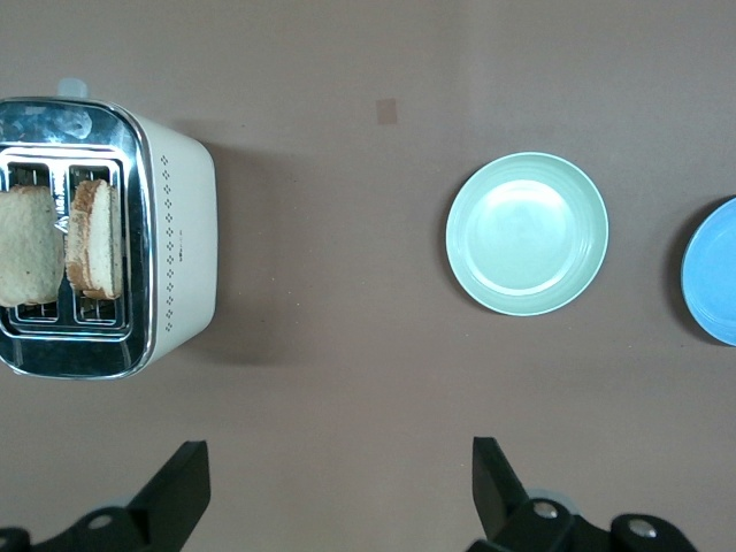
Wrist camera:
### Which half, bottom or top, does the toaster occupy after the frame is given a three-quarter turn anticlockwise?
top

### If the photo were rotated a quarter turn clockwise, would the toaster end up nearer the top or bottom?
top

